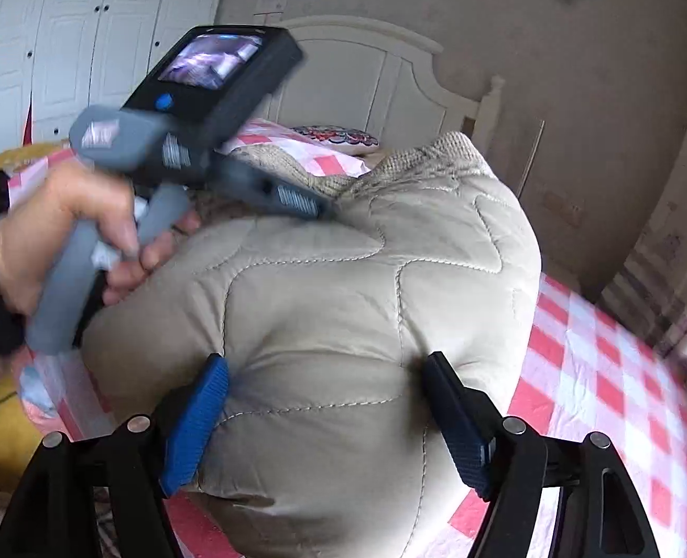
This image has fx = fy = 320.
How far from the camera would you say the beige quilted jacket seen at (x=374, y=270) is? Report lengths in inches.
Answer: 4.9 inches
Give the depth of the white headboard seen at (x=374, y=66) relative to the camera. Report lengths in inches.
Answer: 45.9 inches
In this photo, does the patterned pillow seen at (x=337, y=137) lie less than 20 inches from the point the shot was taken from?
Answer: No
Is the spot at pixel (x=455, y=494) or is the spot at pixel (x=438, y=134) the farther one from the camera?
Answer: The spot at pixel (x=438, y=134)
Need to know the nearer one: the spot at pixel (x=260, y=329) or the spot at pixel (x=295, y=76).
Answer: The spot at pixel (x=260, y=329)
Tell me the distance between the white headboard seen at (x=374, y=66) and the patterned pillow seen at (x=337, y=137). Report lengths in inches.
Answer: 18.1 inches
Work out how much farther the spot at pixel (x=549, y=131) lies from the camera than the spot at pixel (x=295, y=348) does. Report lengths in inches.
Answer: 31.4 inches
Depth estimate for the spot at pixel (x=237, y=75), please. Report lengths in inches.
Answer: 4.8 inches
